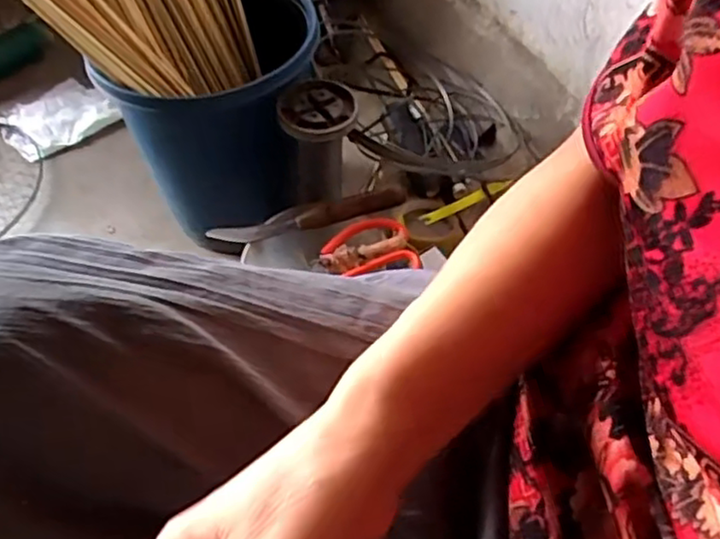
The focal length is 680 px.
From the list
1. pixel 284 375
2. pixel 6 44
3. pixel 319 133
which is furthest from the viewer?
pixel 6 44

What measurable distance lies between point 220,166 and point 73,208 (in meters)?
0.291

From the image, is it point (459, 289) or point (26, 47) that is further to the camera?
point (26, 47)

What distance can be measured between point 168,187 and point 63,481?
0.521 metres

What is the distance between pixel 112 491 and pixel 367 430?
147 millimetres

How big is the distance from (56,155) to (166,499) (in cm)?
82.7

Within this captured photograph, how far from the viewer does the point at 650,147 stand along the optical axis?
225 mm

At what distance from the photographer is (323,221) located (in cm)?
76.1

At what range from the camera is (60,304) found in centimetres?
30.6

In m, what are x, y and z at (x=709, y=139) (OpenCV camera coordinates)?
(0.107, -0.040, 0.212)

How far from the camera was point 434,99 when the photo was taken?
1.026 m

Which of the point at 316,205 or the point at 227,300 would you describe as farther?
the point at 316,205

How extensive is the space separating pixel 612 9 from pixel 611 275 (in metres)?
0.499

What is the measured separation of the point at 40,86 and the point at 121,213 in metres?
0.368

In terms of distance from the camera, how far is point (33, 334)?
0.299 m

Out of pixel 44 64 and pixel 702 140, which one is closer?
pixel 702 140

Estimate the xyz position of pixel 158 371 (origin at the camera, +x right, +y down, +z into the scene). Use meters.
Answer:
(-0.094, 0.048, 0.316)

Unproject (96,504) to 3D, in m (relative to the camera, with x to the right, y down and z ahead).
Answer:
(-0.125, 0.112, 0.320)

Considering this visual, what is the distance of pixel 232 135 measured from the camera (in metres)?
0.746

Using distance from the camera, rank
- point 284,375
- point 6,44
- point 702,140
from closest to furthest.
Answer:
point 702,140, point 284,375, point 6,44

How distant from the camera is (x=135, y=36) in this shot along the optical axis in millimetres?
730

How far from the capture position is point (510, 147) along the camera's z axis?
953mm

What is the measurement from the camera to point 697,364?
21.0 centimetres
